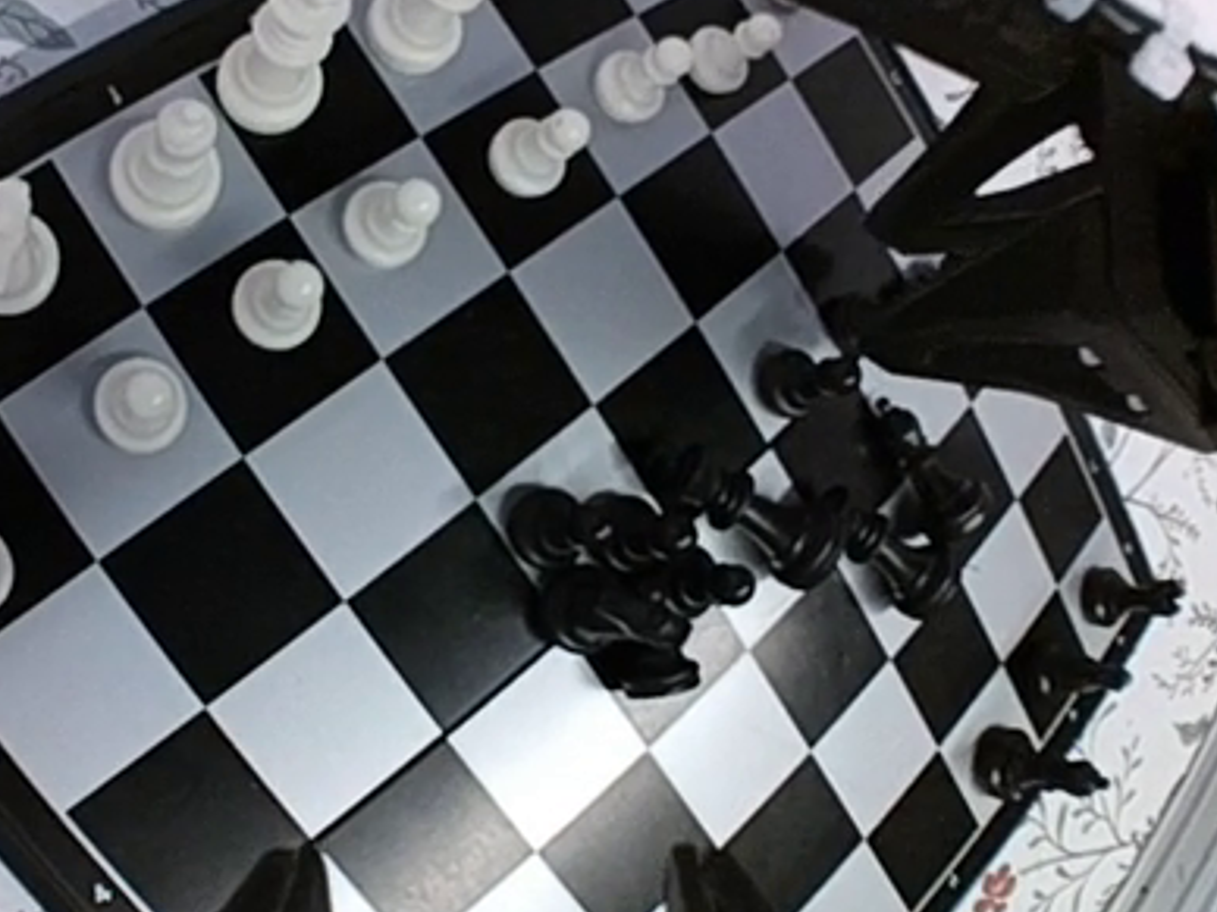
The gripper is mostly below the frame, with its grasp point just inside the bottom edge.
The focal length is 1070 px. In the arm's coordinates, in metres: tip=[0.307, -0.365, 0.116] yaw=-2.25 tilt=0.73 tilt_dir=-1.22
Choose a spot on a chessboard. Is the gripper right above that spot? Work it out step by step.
Chessboard: at (258, 644)
Spot straight below the gripper: (275, 727)
Gap right in the image ≈ -0.003 m
Gap up in the image ≈ 0.015 m
Image right, in the arm's axes = (cos(yaw), sin(yaw)) = (cos(-2.25), sin(-2.25)) = (-0.628, -0.778)
Image up, in the arm's axes = (-sin(yaw), cos(yaw)) = (0.778, -0.628)
Move = gap right * image right + gap up * image up = -0.003 * (-0.628, -0.778) + 0.015 * (0.778, -0.628) = (0.014, -0.007) m
New position = tip + move = (0.307, -0.365) + (0.014, -0.007) = (0.321, -0.372) m
Distance to move = sqrt(0.014^2 + (-0.007)^2) = 0.016 m
Lined up (within 0.02 m)? 0.016 < 0.02, so yes
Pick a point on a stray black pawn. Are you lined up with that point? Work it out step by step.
Stray black pawn: at (1108, 597)
Spot straight below the gripper: (275, 727)
Gap right in the image ≈ 0.232 m
Gap up in the image ≈ 0.011 m
Image right, in the arm's axes = (cos(yaw), sin(yaw)) = (cos(-2.25), sin(-2.25)) = (-0.628, -0.778)
Image up, in the arm's axes = (-sin(yaw), cos(yaw)) = (0.778, -0.628)
Move = gap right * image right + gap up * image up = 0.232 * (-0.628, -0.778) + 0.011 * (0.778, -0.628) = (-0.137, -0.187) m
New position = tip + move = (0.307, -0.365) + (-0.137, -0.187) = (0.170, -0.552) m
Distance to move = sqrt((-0.137)^2 + (-0.187)^2) = 0.232 m
Lined up (within 0.02 m)? 0.232 >= 0.02, so no
